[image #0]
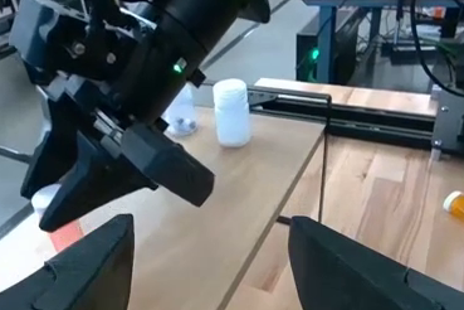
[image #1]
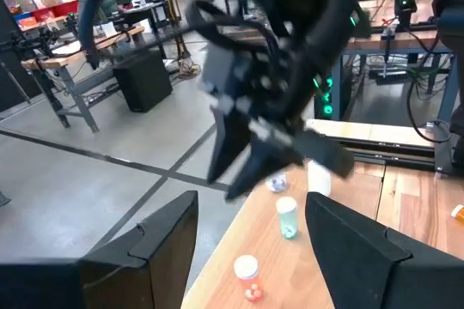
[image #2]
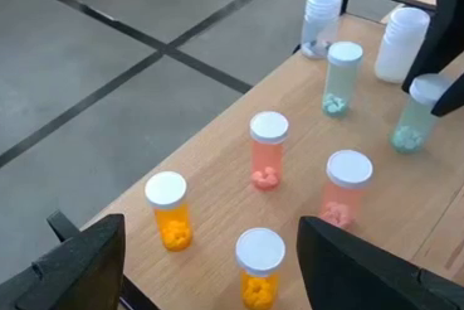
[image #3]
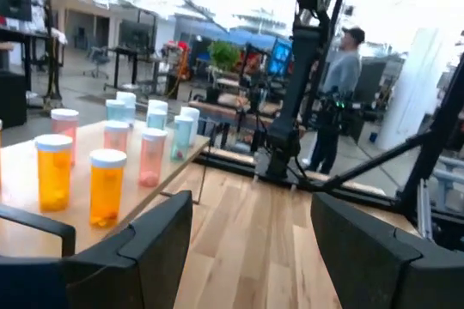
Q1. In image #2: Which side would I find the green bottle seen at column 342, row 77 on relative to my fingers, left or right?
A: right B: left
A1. A

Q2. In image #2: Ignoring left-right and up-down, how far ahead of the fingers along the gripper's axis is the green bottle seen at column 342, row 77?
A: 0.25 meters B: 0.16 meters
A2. A

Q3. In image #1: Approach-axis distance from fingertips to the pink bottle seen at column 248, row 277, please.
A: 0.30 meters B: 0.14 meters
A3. B

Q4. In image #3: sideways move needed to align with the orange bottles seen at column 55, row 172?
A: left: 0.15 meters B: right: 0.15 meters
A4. A

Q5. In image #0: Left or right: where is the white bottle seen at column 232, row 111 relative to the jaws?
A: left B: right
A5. B

